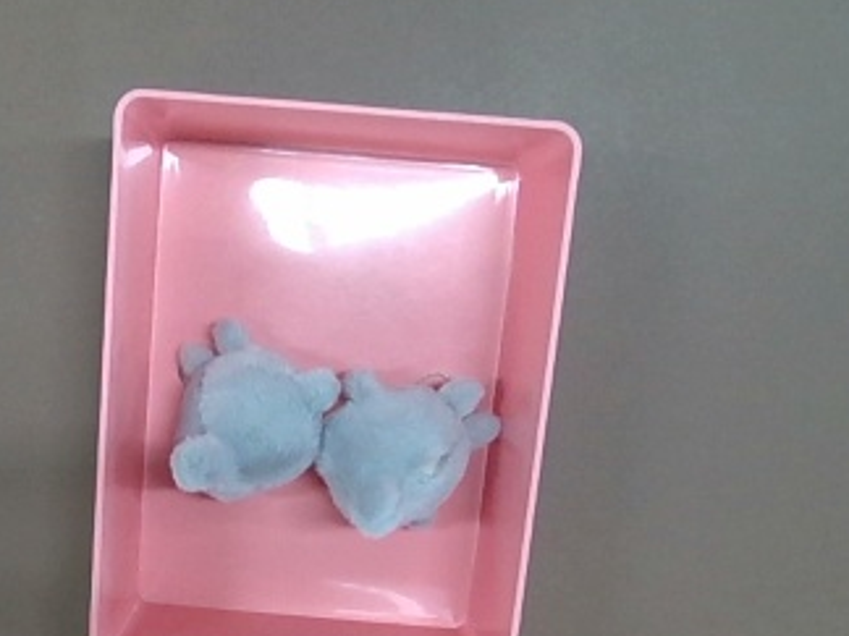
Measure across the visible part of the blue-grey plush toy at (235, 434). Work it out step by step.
True size ≈ 9.3 cm
Opposite edges: (213, 496), (267, 351)
Size in the image = sqrt((267 - 213)^2 + (496 - 351)^2) = 155 px
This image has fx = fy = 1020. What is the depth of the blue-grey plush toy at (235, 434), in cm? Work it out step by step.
Distance from the camera = focal length * true size / size in the image = 1020 * 9.3 / 155 = 61.2 cm
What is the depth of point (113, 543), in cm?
59.9
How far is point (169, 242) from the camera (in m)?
0.63
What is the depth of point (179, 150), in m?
0.62
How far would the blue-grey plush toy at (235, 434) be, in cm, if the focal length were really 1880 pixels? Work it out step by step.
Distance from the camera = focal length * true size / size in the image = 1880 * 9.3 / 155 = 112.8 cm
